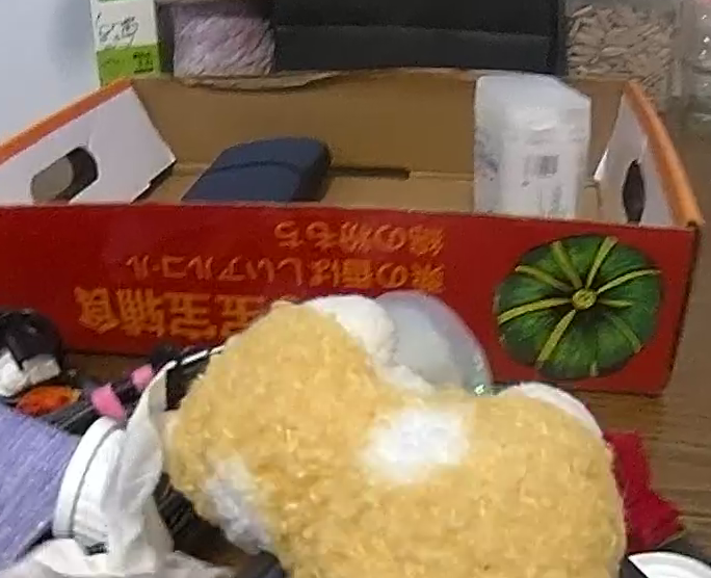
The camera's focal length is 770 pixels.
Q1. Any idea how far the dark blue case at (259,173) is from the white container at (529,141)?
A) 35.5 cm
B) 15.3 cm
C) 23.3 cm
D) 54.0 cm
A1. B)

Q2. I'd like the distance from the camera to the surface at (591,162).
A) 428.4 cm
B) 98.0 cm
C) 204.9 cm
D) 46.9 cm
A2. D)

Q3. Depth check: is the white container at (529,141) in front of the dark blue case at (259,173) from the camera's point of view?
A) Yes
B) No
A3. A)

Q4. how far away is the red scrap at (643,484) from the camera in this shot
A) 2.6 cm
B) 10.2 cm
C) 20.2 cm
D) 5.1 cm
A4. C)

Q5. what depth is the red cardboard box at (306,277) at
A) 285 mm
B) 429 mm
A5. A)

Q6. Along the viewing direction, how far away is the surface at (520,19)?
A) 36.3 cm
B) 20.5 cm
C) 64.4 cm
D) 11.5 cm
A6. C)

